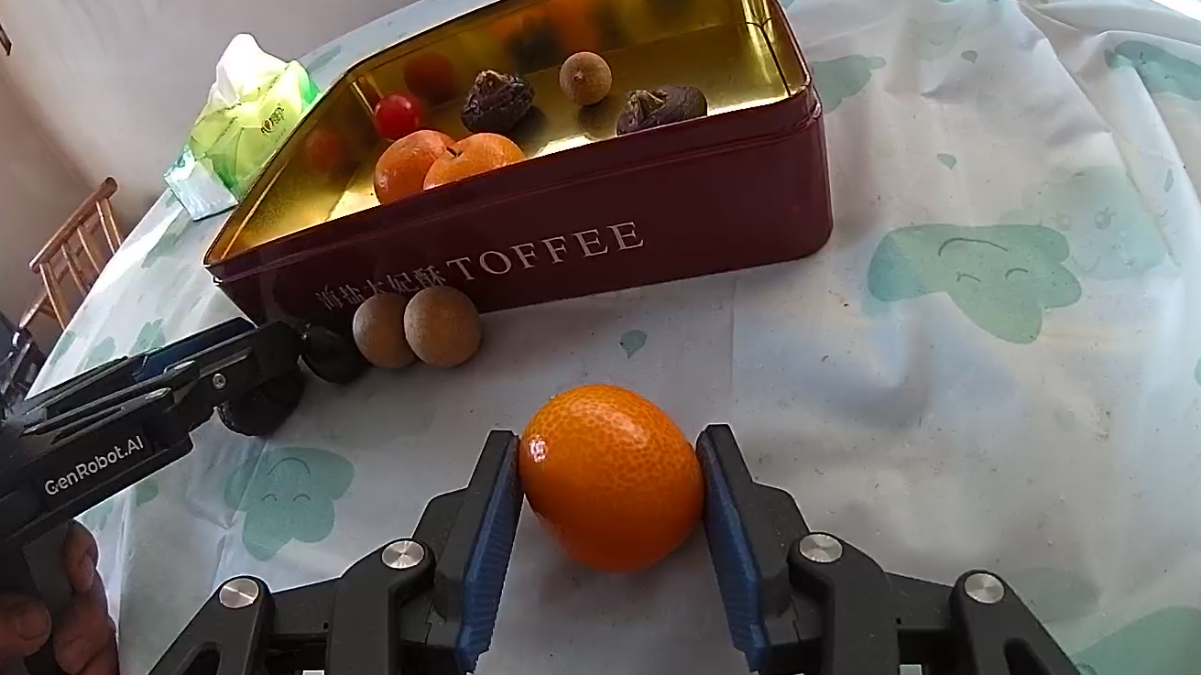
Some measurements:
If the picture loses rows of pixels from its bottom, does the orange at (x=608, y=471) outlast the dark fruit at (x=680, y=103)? No.
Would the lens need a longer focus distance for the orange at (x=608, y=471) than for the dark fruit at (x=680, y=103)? No.
